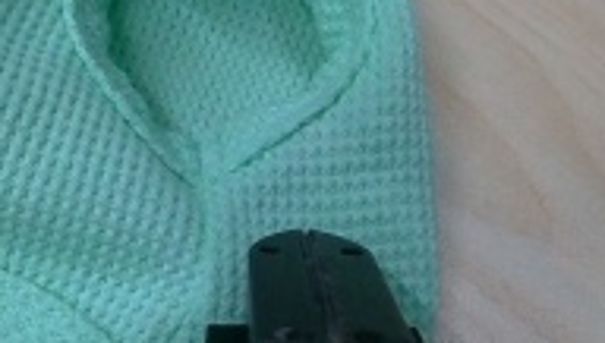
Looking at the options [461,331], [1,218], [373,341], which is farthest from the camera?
[461,331]

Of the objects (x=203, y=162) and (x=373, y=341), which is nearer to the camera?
(x=373, y=341)

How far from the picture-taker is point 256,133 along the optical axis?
0.108 m

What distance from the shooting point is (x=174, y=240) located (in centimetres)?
9.8

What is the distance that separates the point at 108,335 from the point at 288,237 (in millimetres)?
28

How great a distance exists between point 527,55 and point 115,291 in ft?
0.309

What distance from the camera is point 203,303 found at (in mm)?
93

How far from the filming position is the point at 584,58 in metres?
0.142

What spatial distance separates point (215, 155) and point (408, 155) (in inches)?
1.16

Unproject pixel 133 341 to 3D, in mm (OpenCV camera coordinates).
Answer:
(-23, 23, 91)

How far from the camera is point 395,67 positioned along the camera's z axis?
111mm

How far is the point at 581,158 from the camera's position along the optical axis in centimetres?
13.2

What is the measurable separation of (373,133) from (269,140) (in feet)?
0.051

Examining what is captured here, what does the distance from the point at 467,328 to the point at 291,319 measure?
0.166 feet

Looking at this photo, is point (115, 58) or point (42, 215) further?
point (115, 58)

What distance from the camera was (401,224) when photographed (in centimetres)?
10.0

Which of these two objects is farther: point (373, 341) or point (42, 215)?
point (42, 215)

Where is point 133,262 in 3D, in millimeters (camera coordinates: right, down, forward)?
(-24, 13, 96)

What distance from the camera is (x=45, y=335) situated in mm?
88

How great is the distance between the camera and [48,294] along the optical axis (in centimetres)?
9.2

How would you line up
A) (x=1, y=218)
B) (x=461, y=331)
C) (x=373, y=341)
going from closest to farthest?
(x=373, y=341)
(x=1, y=218)
(x=461, y=331)

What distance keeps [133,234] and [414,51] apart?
5.4 cm

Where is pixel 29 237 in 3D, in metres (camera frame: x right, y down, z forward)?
(-0.039, 0.009, 0.094)
